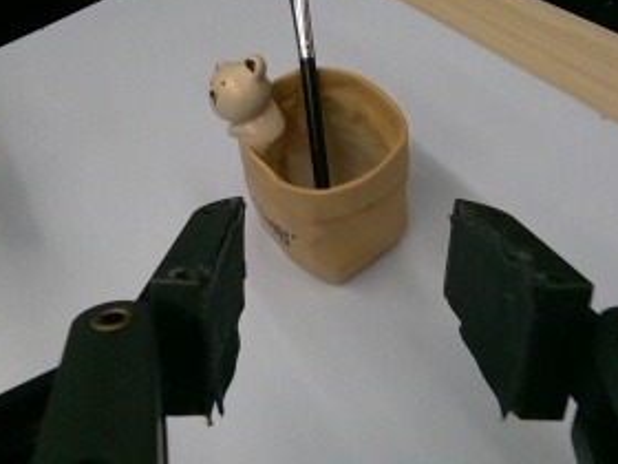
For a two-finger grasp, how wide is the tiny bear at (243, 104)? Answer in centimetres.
2.4 centimetres.
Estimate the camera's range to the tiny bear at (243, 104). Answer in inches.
7.7 inches.
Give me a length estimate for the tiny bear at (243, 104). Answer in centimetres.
3.7 centimetres.
